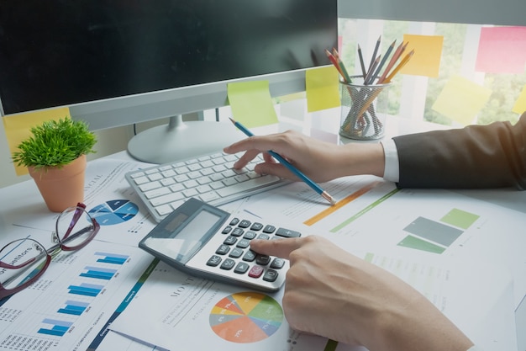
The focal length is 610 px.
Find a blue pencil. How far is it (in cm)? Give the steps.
Location: (290, 167)
Opposite edges: (230, 119), (335, 203)
Size in pixels = √((335 − 230)² + (203 − 119)²) = 134 px
Physical size ≈ 17.0 cm
Distance from the camera = focal length × physical size / size in pixels = 610 × 17.0 / 134 = 77.4 cm
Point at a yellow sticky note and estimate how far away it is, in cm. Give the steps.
Location: (461, 99)
Opposite edges: (432, 107), (491, 93)
Size in pixels = √((491 − 432)² + (107 − 93)²) = 61 px
Physical size ≈ 9.7 cm
Distance from the camera = focal length × physical size / size in pixels = 610 × 9.7 / 61 = 97.0 cm
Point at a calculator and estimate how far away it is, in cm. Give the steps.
Location: (218, 247)
Opposite edges: (152, 230), (288, 265)
Size in pixels = √((288 − 152)² + (265 − 230)²) = 140 px
Physical size ≈ 14.9 cm
Distance from the camera = focal length × physical size / size in pixels = 610 × 14.9 / 140 = 64.9 cm
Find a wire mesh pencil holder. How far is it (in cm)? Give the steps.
Location: (362, 110)
Opposite edges: (360, 76), (362, 139)
Size in pixels = √((362 − 360)² + (139 − 76)²) = 63 px
Physical size ≈ 9.8 cm
Distance from the camera = focal length × physical size / size in pixels = 610 × 9.8 / 63 = 94.9 cm
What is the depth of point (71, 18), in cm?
74.0
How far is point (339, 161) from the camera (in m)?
0.815
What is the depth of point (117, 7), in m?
0.766
